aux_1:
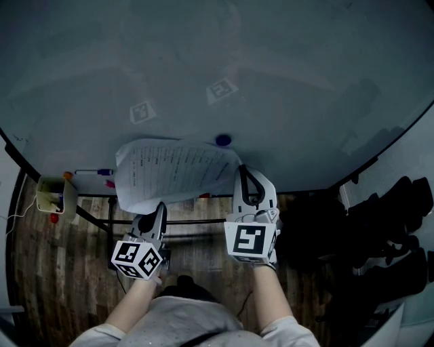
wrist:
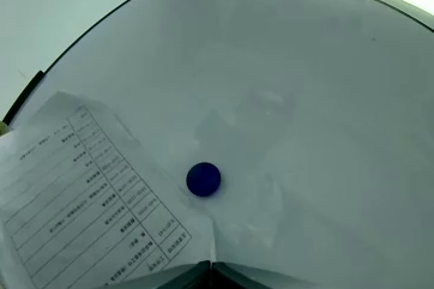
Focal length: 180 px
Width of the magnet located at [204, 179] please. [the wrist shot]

~1.3 in

